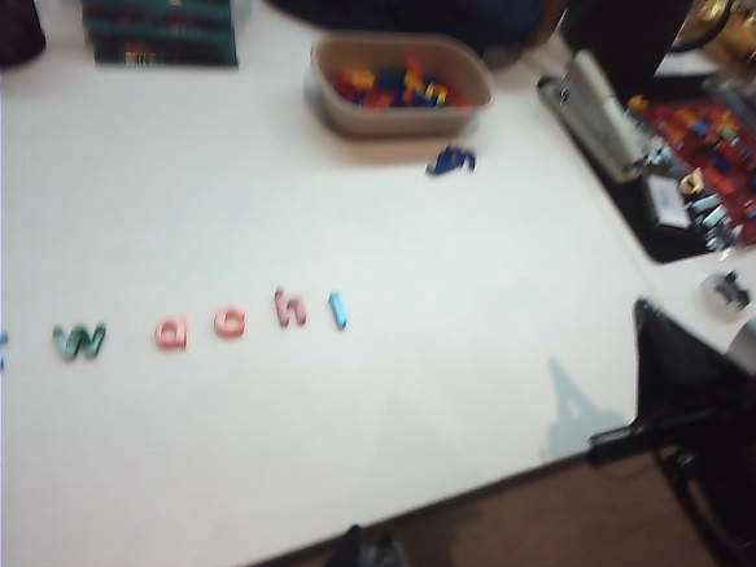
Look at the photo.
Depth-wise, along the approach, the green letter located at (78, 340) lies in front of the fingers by 280 mm.
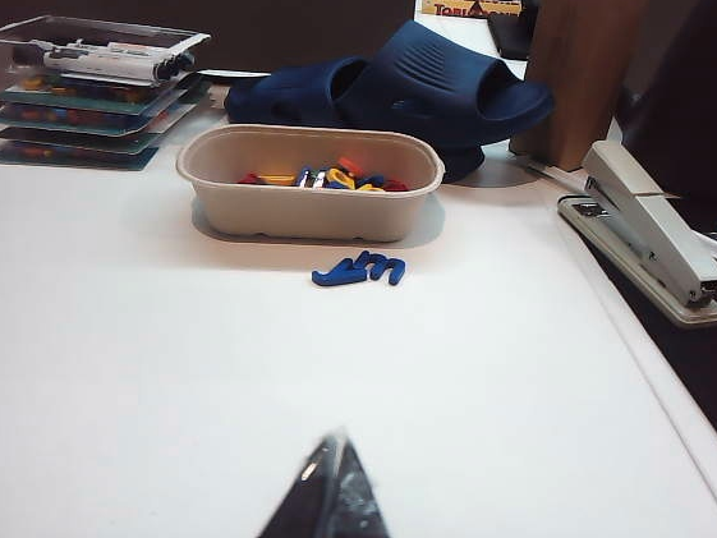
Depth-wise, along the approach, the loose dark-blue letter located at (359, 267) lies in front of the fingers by 254 mm.
